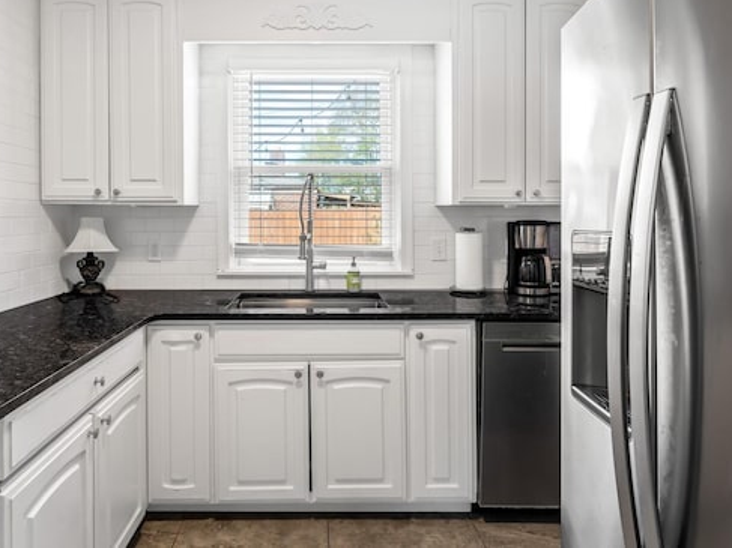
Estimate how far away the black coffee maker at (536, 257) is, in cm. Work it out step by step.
Edges: (533, 220), (532, 305)
Physical size ≈ 41.2 cm
Size in pixels = sqrt((533 - 532)^2 + (305 - 220)^2) = 85 px
Focal length ≈ 620 px
Depth = focal length * physical size / size in pixels = 620 * 41.2 / 85 = 300.5 cm
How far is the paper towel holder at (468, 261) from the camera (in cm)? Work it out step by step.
Edges: (471, 227), (468, 295)
Physical size ≈ 34.7 cm
Size in pixels = sqrt((471 - 468)^2 + (295 - 227)^2) = 68 px
Depth = focal length * physical size / size in pixels = 620 * 34.7 / 68 = 316.4 cm
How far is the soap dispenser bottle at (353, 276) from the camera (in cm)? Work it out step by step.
Edges: (353, 256), (353, 292)
Physical size ≈ 18.1 cm
Size in pixels = 292 - 256 = 36 px
Depth = focal length * physical size / size in pixels = 620 * 18.1 / 36 = 311.7 cm
